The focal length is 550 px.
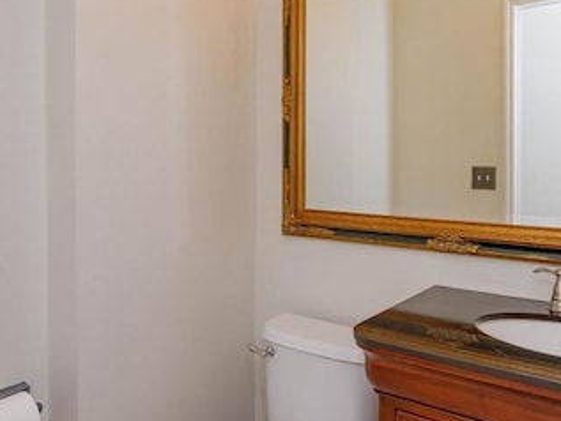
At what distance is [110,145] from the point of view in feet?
4.92

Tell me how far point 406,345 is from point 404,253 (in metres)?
0.56

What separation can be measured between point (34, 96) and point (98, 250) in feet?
1.48

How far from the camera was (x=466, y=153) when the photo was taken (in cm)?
166

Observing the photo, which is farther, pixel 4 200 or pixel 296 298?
pixel 296 298

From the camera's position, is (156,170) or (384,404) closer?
(384,404)

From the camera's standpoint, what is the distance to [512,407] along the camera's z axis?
1.13 m

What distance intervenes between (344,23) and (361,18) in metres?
0.06

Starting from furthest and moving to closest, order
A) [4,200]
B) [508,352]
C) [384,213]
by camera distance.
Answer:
1. [384,213]
2. [4,200]
3. [508,352]

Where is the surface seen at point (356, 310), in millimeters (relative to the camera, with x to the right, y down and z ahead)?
(246, 324, 1858)

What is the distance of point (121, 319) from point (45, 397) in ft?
0.97

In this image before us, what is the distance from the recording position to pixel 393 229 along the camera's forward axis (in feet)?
5.79

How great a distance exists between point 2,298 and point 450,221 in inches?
49.9

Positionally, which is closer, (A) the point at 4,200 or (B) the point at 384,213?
(A) the point at 4,200

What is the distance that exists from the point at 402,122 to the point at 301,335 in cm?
74

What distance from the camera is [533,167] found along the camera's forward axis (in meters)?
1.56

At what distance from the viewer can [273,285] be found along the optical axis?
2.05 meters

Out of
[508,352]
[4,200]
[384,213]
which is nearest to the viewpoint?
[508,352]

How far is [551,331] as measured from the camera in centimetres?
143

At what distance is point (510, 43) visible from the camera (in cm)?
157

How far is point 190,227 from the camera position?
1793 mm

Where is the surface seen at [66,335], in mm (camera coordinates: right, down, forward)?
(-578, 334, 1484)

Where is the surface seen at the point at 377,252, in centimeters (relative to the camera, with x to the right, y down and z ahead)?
(31, 13, 181)
